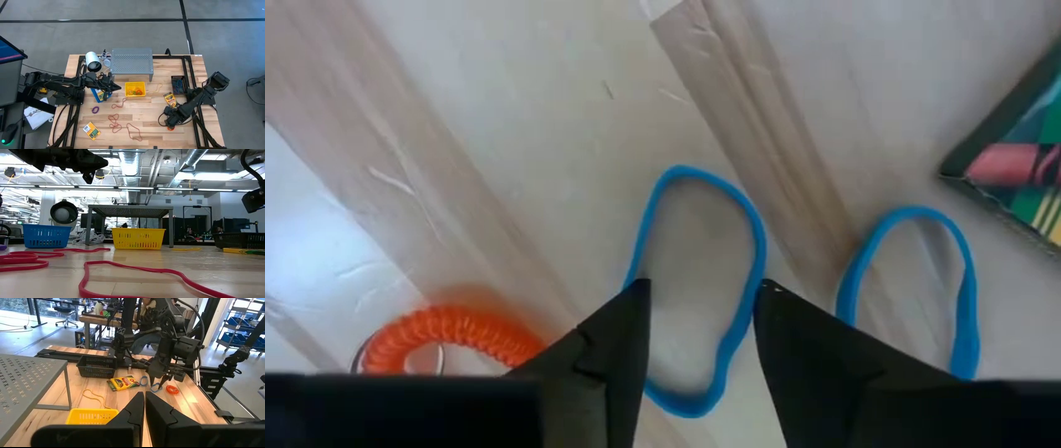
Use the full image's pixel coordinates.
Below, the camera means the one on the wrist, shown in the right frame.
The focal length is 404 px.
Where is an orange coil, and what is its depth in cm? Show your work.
Location: (443, 336)
Endpoints: (368, 343), (532, 332)
Size in the image = sqrt((532 - 368)**2 + (343 - 332)**2) = 164 px
Actual size ~ 4.1 cm
Distance from the camera = focal length * actual size / size in the image = 404 * 4.1 / 164 = 10.1 cm
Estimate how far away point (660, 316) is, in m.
0.103
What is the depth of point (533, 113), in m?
0.087
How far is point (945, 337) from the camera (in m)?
0.105
